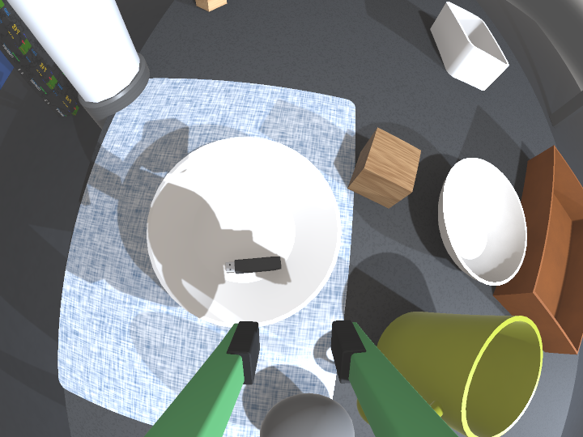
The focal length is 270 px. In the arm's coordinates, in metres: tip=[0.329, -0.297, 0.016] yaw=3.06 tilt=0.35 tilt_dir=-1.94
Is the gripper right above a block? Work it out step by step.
Block: at (385, 169)
Where the gripper would land: (282, 318)
Offset right in the picture ≈ 0.076 m
Offset up in the picture ≈ 0.110 m
Picture right, in the arm's axes = (cos(yaw), sin(yaw)) = (cos(3.06), sin(3.06)) = (-0.997, 0.082)
Picture up, in the arm's axes = (-sin(yaw), cos(yaw)) = (-0.082, -0.997)
Move = offset right × picture right + offset up × picture up = 0.076 × (-0.997, 0.082) + 0.110 × (-0.082, -0.997) = (-0.085, -0.103) m
Goal = tip + move = (0.329, -0.297) + (-0.085, -0.103) = (0.244, -0.400) m
Length of the move = √((-0.085)² + (-0.103)²) = 0.134 m
Lined up (within 0.02 m)? 0.134 ≥ 0.02, so no
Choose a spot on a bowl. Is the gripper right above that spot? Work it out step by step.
Bowl: at (482, 222)
Where the gripper would land: (282, 318)
Offset right in the picture ≈ 0.215 m
Offset up in the picture ≈ 0.080 m
Picture right, in the arm's axes = (cos(yaw), sin(yaw)) = (cos(3.06), sin(3.06)) = (-0.997, 0.082)
Picture up, in the arm's axes = (-sin(yaw), cos(yaw)) = (-0.082, -0.997)
Move = offset right × picture right + offset up × picture up = 0.215 × (-0.997, 0.082) + 0.080 × (-0.082, -0.997) = (-0.221, -0.062) m
Goal = tip + move = (0.329, -0.297) + (-0.221, -0.062) = (0.108, -0.359) m
Length of the move = √((-0.221)² + (-0.062)²) = 0.230 m
Lined up (within 0.02 m)? 0.230 ≥ 0.02, so no
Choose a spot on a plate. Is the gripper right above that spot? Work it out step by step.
Plate: at (243, 222)
Where the gripper would land: (282, 318)
Offset right in the picture ≈ -0.031 m
Offset up in the picture ≈ 0.075 m
Picture right, in the arm's axes = (cos(yaw), sin(yaw)) = (cos(3.06), sin(3.06)) = (-0.997, 0.082)
Picture up, in the arm's axes = (-sin(yaw), cos(yaw)) = (-0.082, -0.997)
Move = offset right × picture right + offset up × picture up = -0.031 × (-0.997, 0.082) + 0.075 × (-0.082, -0.997) = (0.025, -0.077) m
Goal = tip + move = (0.329, -0.297) + (0.025, -0.077) = (0.354, -0.374) m
Length of the move = √(0.025² + (-0.077)²) = 0.081 m
Lined up (within 0.02 m)? 0.081 ≥ 0.02, so no
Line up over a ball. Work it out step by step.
Ball: at (307, 417)
Where the gripper would land: (282, 318)
Offset right in the picture ≈ 0.011 m
Offset up in the picture ≈ -0.061 m
Picture right, in the arm's axes = (cos(yaw), sin(yaw)) = (cos(3.06), sin(3.06)) = (-0.997, 0.082)
Picture up, in the arm's axes = (-sin(yaw), cos(yaw)) = (-0.082, -0.997)
Move = offset right × picture right + offset up × picture up = 0.011 × (-0.997, 0.082) + (-0.061) × (-0.082, -0.997) = (-0.006, 0.062) m
Goal = tip + move = (0.329, -0.297) + (-0.006, 0.062) = (0.323, -0.235) m
Length of the move = √((-0.006)² + 0.062²) = 0.062 m
Already lined up (within 0.02 m)? 0.062 ≥ 0.02, so no
